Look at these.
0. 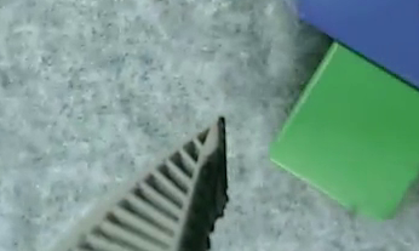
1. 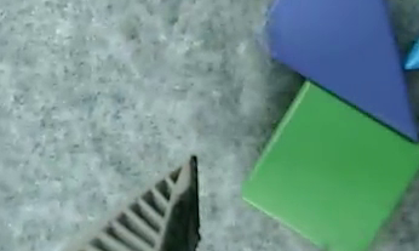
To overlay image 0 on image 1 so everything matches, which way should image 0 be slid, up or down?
Down

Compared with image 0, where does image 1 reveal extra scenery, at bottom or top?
Top

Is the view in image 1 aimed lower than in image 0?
No

